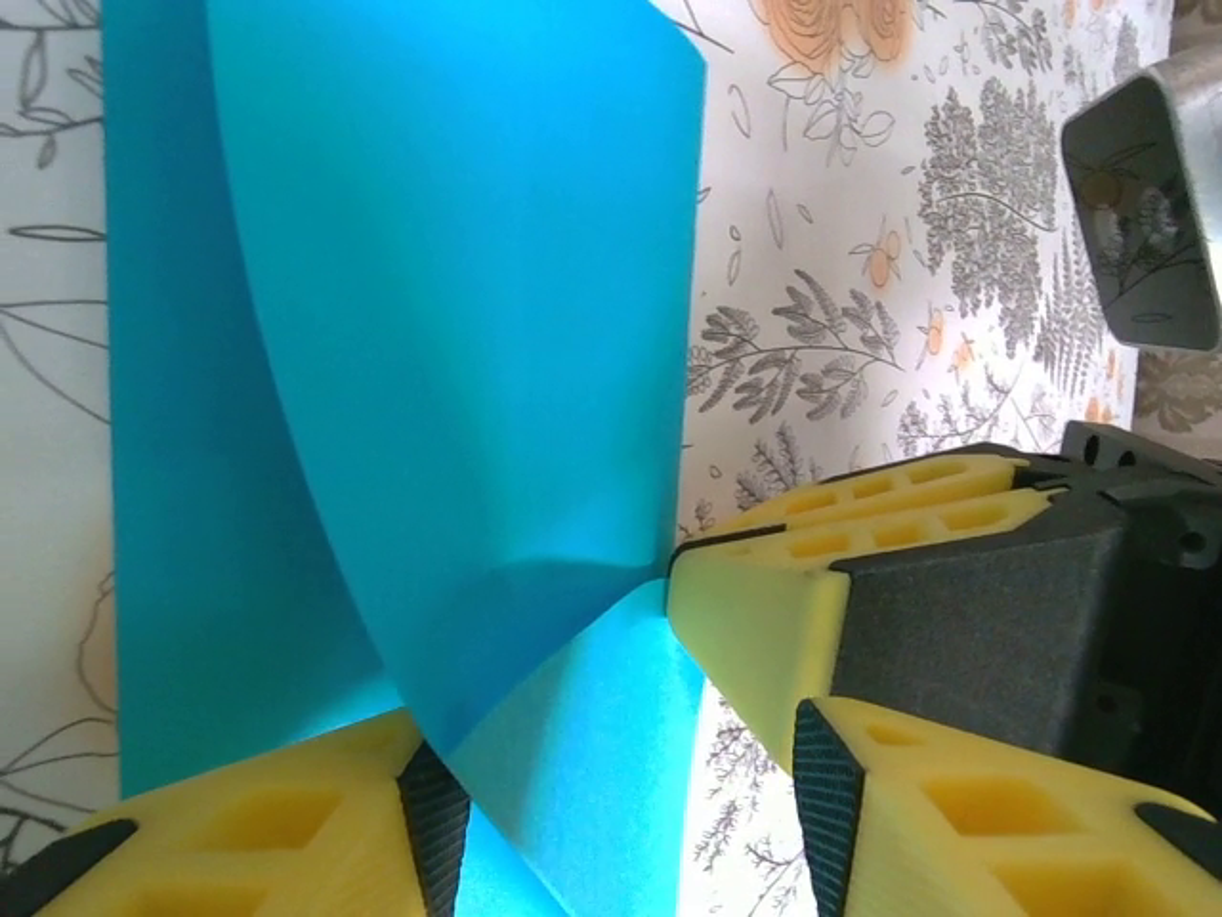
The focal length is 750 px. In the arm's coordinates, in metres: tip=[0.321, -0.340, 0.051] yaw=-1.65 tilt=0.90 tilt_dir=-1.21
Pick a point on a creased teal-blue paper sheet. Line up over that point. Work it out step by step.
Creased teal-blue paper sheet: pixel (396, 482)
Going straight down, the gripper lands at: (525, 689)
Gap right in the image: about -0.017 m
Gap up in the image: about 0.032 m
Image right, in the arm's axes = (cos(yaw), sin(yaw)) = (cos(-1.65), sin(-1.65)) = (-0.079, -0.997)
Image up, in the arm's axes = (-sin(yaw), cos(yaw)) = (0.997, -0.079)
Move = gap right * image right + gap up * image up = -0.017 * (-0.079, -0.997) + 0.032 * (0.997, -0.079) = (0.033, 0.014) m
Goal = tip + move = (0.321, -0.340) + (0.033, 0.014) = (0.354, -0.326) m
Length of the move = sqrt(0.033^2 + 0.014^2) = 0.036 m
Lined up already (within 0.02 m)? 0.036 >= 0.02, so no
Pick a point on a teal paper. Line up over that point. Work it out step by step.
Teal paper: pixel (579, 765)
Going straight down, the gripper lands at: (525, 689)
Gap right in the image: about 0.012 m
Gap up in the image: about -0.017 m
Image right, in the arm's axes = (cos(yaw), sin(yaw)) = (cos(-1.65), sin(-1.65)) = (-0.079, -0.997)
Image up, in the arm's axes = (-sin(yaw), cos(yaw)) = (0.997, -0.079)
Move = gap right * image right + gap up * image up = 0.012 * (-0.079, -0.997) + (-0.017) * (0.997, -0.079) = (-0.018, -0.011) m
Goal = tip + move = (0.321, -0.340) + (-0.018, -0.011) = (0.303, -0.351) m
Length of the move = sqrt((-0.018)^2 + (-0.011)^2) = 0.021 m
Lined up already (within 0.02 m)? 0.021 >= 0.02, so no
